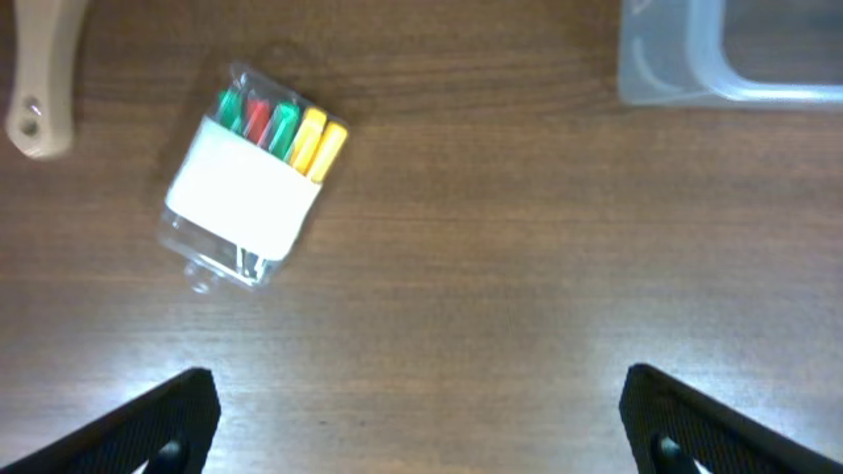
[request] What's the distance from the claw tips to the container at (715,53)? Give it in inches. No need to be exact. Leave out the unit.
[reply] 6
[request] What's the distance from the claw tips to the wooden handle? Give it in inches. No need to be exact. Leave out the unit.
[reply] 11
